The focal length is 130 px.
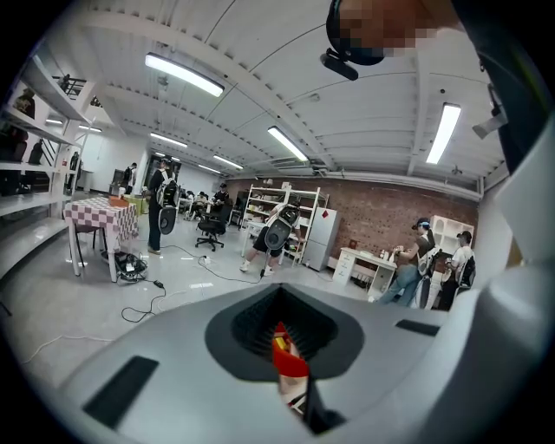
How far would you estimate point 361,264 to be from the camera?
8.642 ft

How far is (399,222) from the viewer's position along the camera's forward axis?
7.621 ft

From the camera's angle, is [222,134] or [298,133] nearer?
[298,133]

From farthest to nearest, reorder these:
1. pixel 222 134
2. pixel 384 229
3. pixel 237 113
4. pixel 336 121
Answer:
1. pixel 222 134
2. pixel 384 229
3. pixel 237 113
4. pixel 336 121

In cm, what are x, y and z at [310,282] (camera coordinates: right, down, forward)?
(60.1, 115.7, 228.9)

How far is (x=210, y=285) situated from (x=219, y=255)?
38.99 inches

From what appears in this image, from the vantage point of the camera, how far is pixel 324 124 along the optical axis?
1.934 m

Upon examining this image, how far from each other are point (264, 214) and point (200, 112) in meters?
3.435

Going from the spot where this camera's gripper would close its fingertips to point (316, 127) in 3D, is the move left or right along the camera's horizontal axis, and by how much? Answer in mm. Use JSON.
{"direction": "right", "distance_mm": 713}

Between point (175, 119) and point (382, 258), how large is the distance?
19.621 ft

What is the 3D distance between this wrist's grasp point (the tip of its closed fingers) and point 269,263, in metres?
2.297

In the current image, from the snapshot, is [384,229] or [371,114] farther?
[384,229]

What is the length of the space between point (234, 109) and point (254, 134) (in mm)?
908

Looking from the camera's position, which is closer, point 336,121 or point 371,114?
point 371,114

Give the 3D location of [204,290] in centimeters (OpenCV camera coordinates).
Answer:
(-87.7, 82.5, 132.9)

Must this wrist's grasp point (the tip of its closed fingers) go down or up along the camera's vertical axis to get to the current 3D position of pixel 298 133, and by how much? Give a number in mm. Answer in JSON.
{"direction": "up", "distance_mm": 1679}

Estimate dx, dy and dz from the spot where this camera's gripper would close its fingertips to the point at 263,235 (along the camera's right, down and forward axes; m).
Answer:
(-0.245, 0.179, 1.957)

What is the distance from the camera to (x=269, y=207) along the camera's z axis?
4579 mm

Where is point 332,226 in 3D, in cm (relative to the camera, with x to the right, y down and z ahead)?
(122.0, 13.1, 279.5)

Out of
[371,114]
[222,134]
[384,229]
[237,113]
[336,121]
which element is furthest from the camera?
[222,134]

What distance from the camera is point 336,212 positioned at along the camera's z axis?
2.782m

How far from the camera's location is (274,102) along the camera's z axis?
158.2cm

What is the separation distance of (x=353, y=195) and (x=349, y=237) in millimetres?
1079

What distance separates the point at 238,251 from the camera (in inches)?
111.57

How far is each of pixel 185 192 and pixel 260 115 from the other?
4.186m

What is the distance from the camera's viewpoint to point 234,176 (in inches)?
223.87

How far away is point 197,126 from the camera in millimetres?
2610
